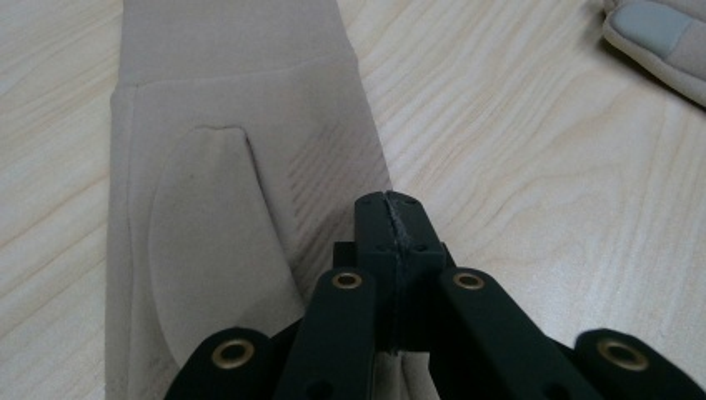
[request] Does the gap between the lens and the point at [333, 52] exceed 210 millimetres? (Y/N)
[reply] N
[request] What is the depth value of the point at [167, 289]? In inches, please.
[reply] 3.5 inches
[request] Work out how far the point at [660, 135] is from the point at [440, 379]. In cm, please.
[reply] 14.1 centimetres
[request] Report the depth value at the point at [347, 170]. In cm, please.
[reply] 11.1 centimetres
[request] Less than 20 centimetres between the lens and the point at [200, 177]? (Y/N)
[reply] Y
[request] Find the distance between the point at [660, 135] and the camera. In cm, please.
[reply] 14.3 centimetres
